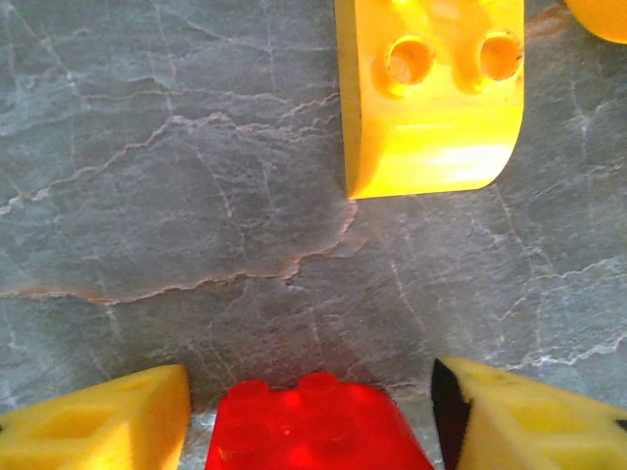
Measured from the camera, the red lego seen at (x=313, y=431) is 7.1cm away.
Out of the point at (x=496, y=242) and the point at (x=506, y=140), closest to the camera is the point at (x=506, y=140).
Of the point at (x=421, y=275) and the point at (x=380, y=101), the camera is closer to the point at (x=380, y=101).
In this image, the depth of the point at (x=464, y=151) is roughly 7.4cm.
